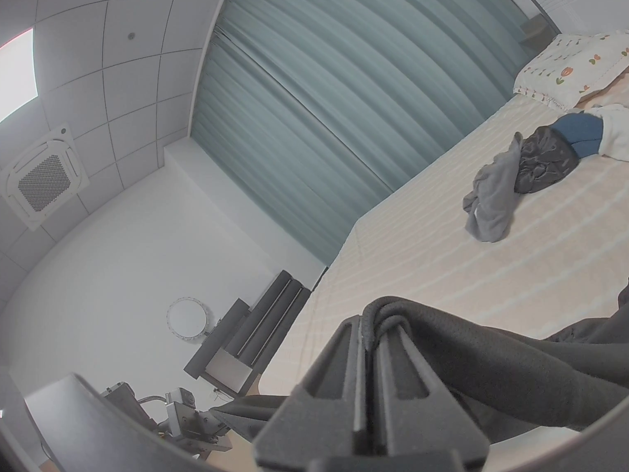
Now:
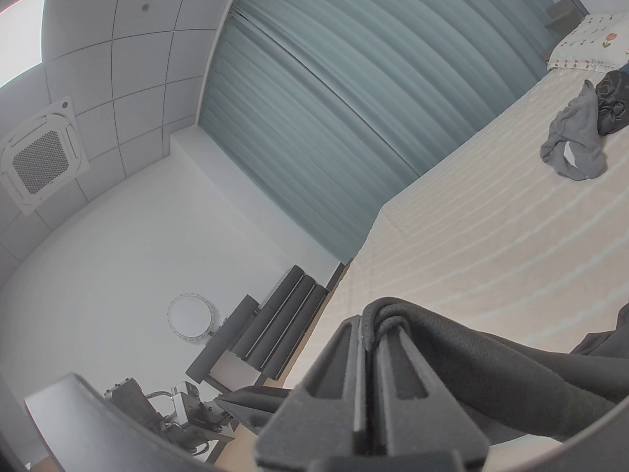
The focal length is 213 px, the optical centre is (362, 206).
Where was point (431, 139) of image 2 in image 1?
[403, 157]
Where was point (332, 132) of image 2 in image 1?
[311, 149]
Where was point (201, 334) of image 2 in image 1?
[197, 335]
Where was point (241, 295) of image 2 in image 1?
[233, 299]
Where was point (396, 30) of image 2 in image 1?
[367, 53]
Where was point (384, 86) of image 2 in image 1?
[357, 107]
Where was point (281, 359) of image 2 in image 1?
[268, 357]
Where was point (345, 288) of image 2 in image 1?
[312, 300]
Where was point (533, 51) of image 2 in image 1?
[504, 70]
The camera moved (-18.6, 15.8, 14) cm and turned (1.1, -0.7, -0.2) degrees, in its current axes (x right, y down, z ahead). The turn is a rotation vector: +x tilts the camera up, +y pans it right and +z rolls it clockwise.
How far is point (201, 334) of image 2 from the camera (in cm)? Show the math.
Same point in image 1: (197, 335)
Lens distortion: too large to triangulate
Depth by eye: about 169.7 cm
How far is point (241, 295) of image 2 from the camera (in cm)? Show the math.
Same point in image 1: (233, 299)
Lens distortion: too large to triangulate
Depth by eye: about 218.2 cm
